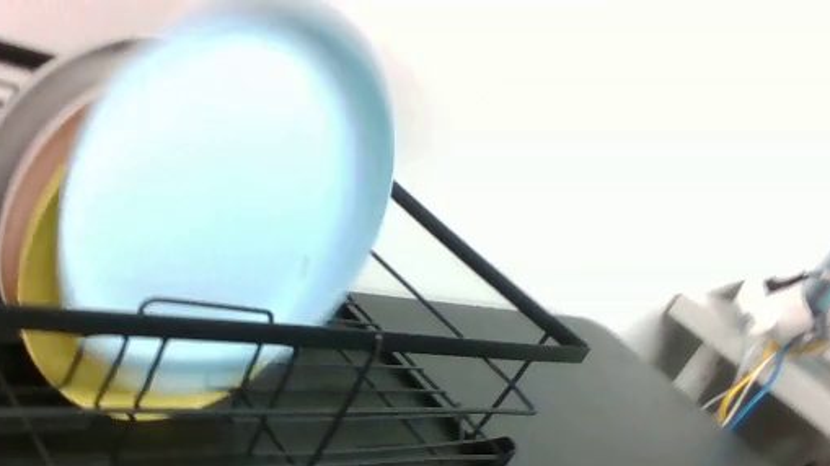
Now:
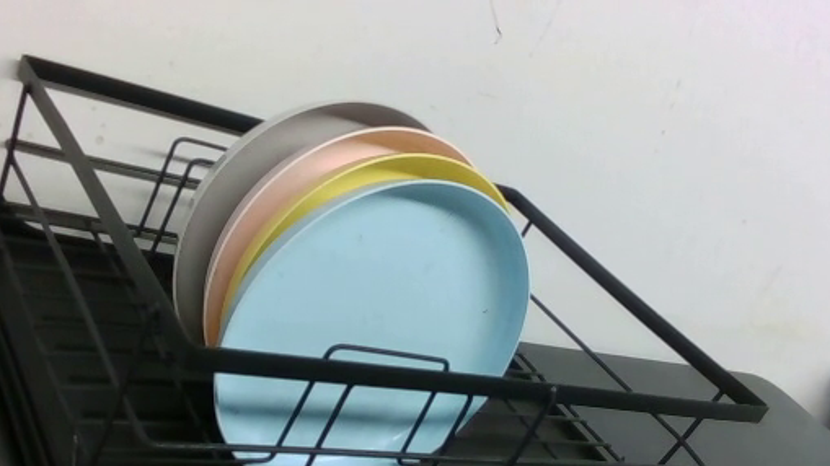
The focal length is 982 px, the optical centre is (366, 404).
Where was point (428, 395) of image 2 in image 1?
[253, 347]
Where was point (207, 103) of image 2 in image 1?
[2, 40]
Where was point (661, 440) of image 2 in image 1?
[493, 384]
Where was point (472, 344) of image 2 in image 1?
[300, 294]
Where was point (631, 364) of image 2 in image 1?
[464, 311]
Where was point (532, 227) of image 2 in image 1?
hidden
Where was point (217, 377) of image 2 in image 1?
[24, 334]
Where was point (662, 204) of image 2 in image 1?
[490, 150]
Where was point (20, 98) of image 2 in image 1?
out of view
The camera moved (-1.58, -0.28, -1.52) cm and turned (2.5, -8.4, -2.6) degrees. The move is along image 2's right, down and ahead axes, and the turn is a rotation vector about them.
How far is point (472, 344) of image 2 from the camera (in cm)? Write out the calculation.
Match in image 1: (300, 294)
Lens distortion: small
Corrected for the turn = (300, 294) rotated by (-2.5, 8.4, 2.6) degrees = (448, 338)
Disparity in x = 448 - 472 = -24 px
Pixels from centre = 448 - 366 = 82 px
Depth = (focal length * move right - pixels from centre * move ahead) / disparity = (982 * (-1.58) - 82 * (-1.52)) / (-24) = (-1551.56 - (-124.64)) / (-24) = -1426.92 / (-24) = 59.5 cm
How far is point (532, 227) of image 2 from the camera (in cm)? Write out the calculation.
Match in image 1: hidden, so can't triangulate
Estimated depth: about 86.3 cm
